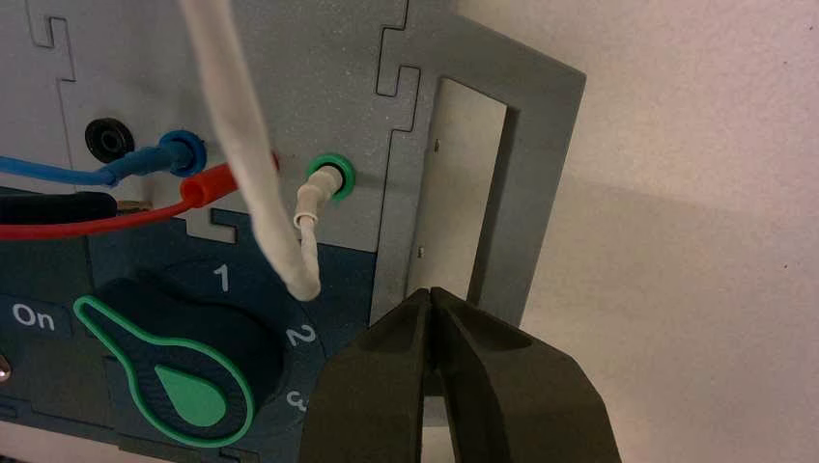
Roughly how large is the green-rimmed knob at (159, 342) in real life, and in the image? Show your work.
Physical size ≈ 5.9 cm
Opposite edges: (90, 296), (256, 407)
Size in pixels = √((256 - 90)² + (407 - 296)²) = 200 px
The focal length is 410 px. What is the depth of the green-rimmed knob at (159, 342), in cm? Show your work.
Depth = focal length × physical size / size in pixels = 410 × 5.9 / 200 = 12.1 cm
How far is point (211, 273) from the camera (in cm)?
13.5
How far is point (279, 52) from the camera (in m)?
0.108
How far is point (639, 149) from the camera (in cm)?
18.9
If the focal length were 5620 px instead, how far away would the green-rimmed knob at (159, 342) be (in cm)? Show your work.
Depth = focal length × physical size / size in pixels = 5620 × 5.9 / 200 = 165.8 cm
